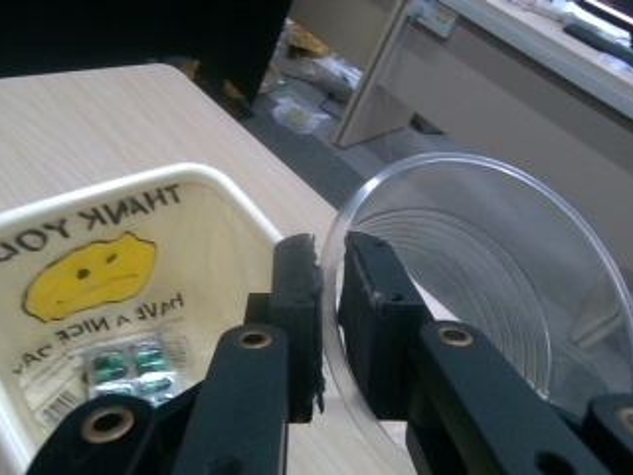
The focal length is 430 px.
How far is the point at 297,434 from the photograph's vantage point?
1.073 feet

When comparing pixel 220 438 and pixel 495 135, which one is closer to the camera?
pixel 220 438

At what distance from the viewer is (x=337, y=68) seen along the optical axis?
7.465ft

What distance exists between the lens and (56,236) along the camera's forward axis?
22.5cm

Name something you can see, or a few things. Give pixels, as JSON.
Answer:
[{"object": "clear plastic lid", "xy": [501, 287]}]

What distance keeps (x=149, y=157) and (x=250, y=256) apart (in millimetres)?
271

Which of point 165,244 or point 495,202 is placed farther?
point 165,244

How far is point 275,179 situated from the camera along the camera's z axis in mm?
526

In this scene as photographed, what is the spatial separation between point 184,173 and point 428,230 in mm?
150

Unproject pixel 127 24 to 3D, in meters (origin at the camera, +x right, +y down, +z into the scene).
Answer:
(-0.538, -0.605, 1.182)

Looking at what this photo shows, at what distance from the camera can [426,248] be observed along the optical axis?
0.633 feet

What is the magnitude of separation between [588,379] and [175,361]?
0.259 m

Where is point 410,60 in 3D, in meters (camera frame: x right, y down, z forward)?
(0.339, -0.645, 1.588)

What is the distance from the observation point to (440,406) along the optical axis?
63mm

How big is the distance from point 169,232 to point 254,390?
248mm

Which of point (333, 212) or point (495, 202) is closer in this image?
point (495, 202)

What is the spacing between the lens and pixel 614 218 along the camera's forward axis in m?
1.380

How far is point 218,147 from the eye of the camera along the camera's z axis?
527 millimetres
